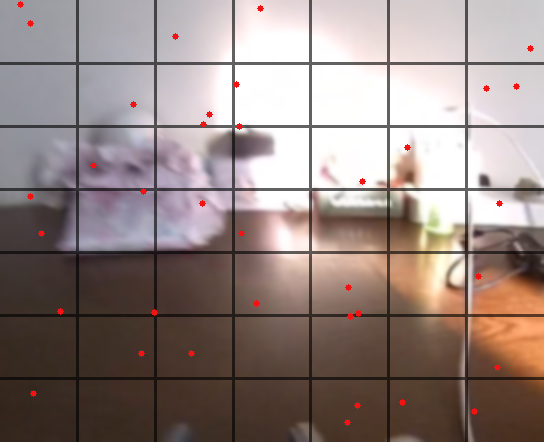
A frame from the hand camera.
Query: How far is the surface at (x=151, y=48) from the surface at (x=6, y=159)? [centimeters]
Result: 28.2
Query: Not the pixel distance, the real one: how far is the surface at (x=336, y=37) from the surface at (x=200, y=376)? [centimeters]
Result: 47.8
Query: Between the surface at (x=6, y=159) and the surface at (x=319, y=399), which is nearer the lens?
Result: surface at (x=319, y=399)
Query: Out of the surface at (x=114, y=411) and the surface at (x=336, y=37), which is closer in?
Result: surface at (x=114, y=411)
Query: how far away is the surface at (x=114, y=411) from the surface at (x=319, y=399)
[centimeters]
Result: 12.1
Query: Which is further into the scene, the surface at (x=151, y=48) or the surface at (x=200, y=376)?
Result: surface at (x=151, y=48)
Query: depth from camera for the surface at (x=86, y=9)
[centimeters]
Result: 63.2
